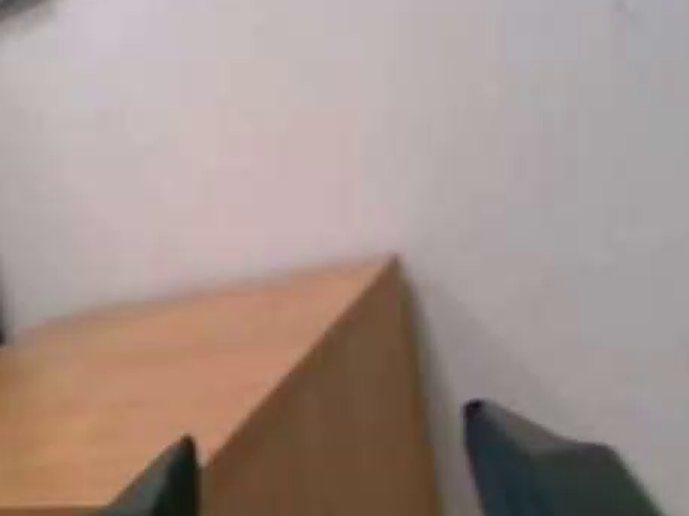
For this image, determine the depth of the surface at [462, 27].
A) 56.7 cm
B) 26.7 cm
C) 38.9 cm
A) 56.7 cm
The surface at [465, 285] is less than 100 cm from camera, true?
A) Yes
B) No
A) Yes
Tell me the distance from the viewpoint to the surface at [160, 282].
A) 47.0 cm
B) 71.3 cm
B) 71.3 cm
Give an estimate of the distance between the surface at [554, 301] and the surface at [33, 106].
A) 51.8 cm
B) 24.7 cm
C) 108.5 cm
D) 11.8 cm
A) 51.8 cm
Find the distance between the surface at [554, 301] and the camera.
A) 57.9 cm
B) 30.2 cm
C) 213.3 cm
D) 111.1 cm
A) 57.9 cm
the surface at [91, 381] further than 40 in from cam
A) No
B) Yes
A) No
